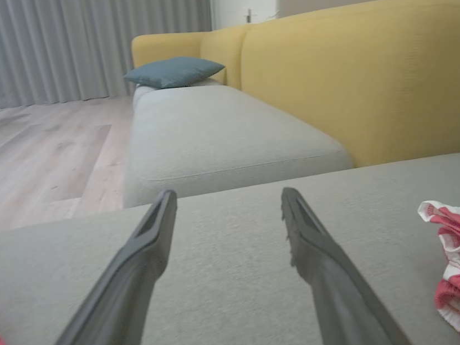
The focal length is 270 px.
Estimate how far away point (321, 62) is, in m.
0.81
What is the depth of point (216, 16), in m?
3.04
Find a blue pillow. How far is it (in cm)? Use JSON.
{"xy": [174, 71], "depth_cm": 158.6}
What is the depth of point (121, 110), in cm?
270.4
